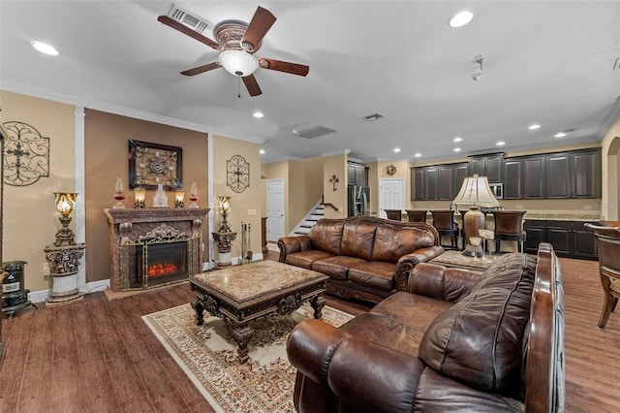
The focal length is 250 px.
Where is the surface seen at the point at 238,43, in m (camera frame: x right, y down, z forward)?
(-0.60, -1.37, 2.12)

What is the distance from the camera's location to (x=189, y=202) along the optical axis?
4453 millimetres

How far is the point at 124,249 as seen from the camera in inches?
138

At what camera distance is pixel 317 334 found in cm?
114

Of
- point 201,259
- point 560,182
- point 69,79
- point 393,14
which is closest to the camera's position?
point 393,14

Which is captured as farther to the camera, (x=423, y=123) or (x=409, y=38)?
(x=423, y=123)

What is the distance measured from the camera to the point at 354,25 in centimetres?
203

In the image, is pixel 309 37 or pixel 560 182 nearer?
pixel 309 37

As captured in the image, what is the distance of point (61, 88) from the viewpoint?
311 cm

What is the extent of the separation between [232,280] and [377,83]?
8.92 ft

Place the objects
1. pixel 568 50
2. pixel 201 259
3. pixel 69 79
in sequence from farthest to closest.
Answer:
pixel 201 259
pixel 69 79
pixel 568 50

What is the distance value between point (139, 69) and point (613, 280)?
501 centimetres

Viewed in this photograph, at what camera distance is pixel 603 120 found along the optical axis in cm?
426

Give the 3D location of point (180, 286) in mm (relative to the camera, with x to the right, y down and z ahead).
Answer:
(-1929, 1192, 3754)

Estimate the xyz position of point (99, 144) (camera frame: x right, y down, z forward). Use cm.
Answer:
(-303, -88, 362)

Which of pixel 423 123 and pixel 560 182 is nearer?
pixel 423 123

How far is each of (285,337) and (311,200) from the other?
239 inches

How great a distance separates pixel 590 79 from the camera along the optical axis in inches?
113

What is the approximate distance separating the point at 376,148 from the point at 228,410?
6079mm

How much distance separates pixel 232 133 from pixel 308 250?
9.35 ft

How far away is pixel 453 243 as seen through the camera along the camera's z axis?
17.7ft

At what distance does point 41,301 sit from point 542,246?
5.03 meters

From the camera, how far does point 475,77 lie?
2.50 meters
